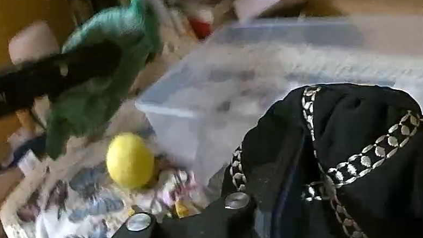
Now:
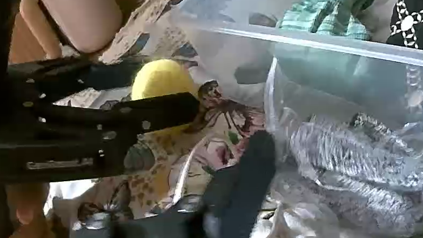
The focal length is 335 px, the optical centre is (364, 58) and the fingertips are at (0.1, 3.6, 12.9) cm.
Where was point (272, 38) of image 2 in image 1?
[203, 121]
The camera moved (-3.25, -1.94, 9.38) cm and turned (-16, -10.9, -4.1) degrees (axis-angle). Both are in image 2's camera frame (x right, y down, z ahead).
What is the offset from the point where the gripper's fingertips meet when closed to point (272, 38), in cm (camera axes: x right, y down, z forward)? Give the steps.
Same point in image 1: (203, 121)
Lens distortion: too large to triangulate
Depth by eye ≈ 12.9 cm
Right of the camera = (x − centre x) × depth ÷ focal length = (272 − 364) × 12.9 ÷ 335 = -3.5 cm
Down from the camera = (y − centre y) × depth ÷ focal length = (38 − 58) × 12.9 ÷ 335 = -0.8 cm
Offset = (right, down, depth) − fingertips = (-3.5, -0.8, 12.9) − (0.1, 3.6, 12.9) = (-3.6, -4.4, 0.0) cm
Would the fingertips close on that exact spot? no
